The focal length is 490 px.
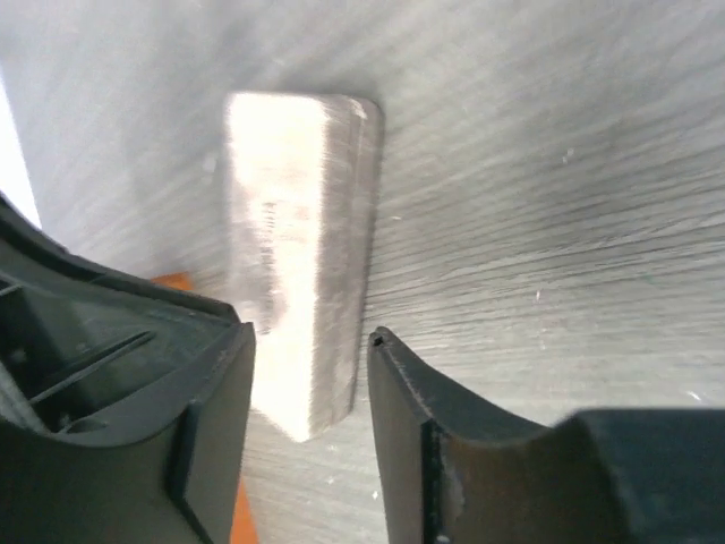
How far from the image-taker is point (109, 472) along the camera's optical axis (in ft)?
0.15

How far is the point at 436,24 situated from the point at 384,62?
0.03m

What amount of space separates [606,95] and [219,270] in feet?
0.79

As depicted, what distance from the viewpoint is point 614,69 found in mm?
149

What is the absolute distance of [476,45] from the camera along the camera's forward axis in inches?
6.86

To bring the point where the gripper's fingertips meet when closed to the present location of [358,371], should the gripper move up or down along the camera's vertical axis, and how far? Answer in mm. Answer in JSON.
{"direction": "down", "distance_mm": 30}

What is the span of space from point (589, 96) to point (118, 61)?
13.49 inches

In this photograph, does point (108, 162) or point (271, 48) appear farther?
point (108, 162)

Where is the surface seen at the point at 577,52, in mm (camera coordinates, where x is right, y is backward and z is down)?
(64, -154, -66)

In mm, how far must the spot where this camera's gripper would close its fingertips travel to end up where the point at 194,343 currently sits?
67

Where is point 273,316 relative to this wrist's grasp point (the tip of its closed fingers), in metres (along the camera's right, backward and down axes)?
(-0.025, -0.079, 0.001)

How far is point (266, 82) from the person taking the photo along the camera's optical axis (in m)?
0.25

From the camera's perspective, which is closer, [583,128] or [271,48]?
[583,128]

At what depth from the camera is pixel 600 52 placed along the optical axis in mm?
150

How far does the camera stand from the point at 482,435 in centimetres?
6.9

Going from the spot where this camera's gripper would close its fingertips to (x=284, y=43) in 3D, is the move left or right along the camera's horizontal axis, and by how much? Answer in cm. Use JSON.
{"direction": "left", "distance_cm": 2.1}

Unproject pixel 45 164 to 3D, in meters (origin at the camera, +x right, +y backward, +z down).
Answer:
(-0.360, -0.524, -0.122)

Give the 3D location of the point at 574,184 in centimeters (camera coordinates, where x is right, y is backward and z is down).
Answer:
(6.7, -16.2, -2.8)

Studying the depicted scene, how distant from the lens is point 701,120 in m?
0.14

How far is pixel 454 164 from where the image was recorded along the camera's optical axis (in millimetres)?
189

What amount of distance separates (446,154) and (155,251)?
273 millimetres

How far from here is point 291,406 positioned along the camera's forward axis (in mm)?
232

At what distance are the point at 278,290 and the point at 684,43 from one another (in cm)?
16.5

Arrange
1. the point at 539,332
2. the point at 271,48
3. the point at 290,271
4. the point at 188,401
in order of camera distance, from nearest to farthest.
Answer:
the point at 188,401, the point at 539,332, the point at 290,271, the point at 271,48

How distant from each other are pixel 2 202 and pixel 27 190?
514 mm

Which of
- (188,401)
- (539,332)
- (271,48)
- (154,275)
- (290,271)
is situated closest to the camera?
(188,401)

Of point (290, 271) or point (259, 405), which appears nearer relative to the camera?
point (290, 271)
